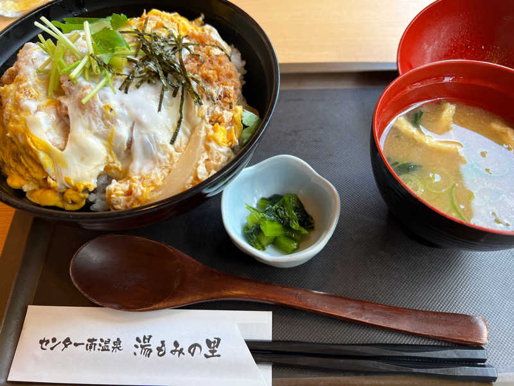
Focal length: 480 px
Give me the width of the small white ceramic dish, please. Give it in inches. 2.4 in
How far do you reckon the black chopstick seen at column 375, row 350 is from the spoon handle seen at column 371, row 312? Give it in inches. 0.7 in
